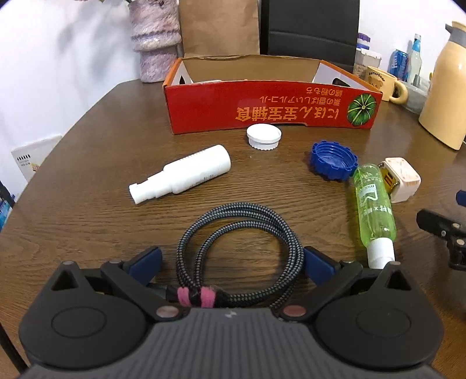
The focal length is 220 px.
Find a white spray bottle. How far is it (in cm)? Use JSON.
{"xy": [186, 175], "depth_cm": 18.6}
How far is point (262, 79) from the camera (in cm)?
43.6
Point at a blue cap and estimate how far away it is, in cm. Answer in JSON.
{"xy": [333, 160], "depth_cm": 21.4}
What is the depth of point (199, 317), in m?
0.06
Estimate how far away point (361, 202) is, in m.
0.16
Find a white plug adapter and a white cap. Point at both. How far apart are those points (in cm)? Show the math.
White plug adapter: at (403, 181), depth ~ 16.6 cm
White cap: at (264, 136), depth ~ 24.1 cm
Difference in the image plane ~ 14.4 cm
Depth difference = 24.1 - 16.6 = 7.5 cm
Total distance = sqrt(difference in the image plane**2 + depth difference**2) = sqrt(14.4**2 + 7.5**2) = 16.2 cm
